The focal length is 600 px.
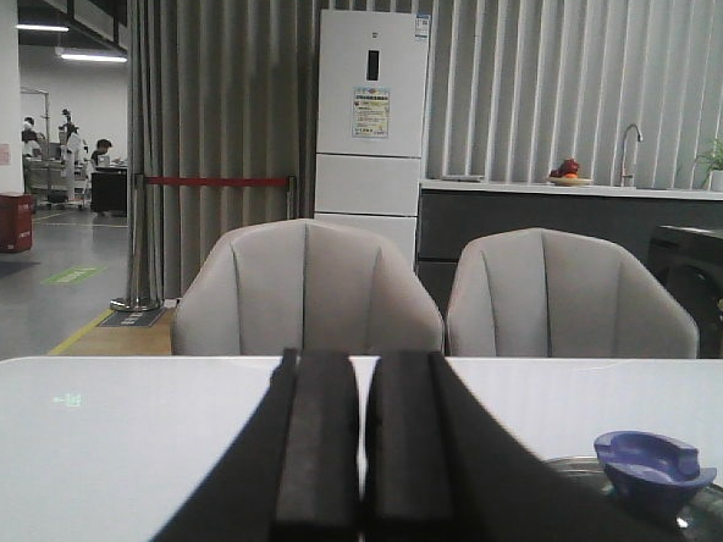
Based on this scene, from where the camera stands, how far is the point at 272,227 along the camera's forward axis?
1.191 m

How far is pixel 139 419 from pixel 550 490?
651 mm

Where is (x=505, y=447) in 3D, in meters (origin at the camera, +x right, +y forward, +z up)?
(0.020, 0.085, -0.025)

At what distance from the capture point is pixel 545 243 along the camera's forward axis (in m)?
1.266

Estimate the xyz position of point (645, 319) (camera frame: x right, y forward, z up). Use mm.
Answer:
(545, 1160, -92)

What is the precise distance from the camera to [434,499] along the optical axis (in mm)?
82

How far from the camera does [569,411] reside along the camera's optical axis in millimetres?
730

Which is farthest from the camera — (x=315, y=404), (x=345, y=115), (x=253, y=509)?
(x=345, y=115)

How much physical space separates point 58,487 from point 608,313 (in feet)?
3.333

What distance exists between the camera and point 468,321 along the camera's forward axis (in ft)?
3.699

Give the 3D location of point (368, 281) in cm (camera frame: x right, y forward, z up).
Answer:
(1.3, 116.3, -2.0)

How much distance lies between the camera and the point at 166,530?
0.226 feet

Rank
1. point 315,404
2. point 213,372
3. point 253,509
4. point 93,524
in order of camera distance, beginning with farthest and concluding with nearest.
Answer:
point 213,372 > point 93,524 > point 315,404 > point 253,509

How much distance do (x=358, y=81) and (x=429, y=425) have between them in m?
3.222

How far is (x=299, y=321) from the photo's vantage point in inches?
46.26

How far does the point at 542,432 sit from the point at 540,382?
159 millimetres

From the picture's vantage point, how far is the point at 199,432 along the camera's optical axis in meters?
0.633

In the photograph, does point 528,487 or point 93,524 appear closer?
point 528,487

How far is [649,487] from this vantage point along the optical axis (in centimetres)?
31.2

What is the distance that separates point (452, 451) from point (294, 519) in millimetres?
25

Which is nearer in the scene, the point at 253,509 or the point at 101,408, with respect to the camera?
the point at 253,509

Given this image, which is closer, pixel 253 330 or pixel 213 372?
pixel 213 372

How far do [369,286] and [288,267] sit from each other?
16.2 centimetres
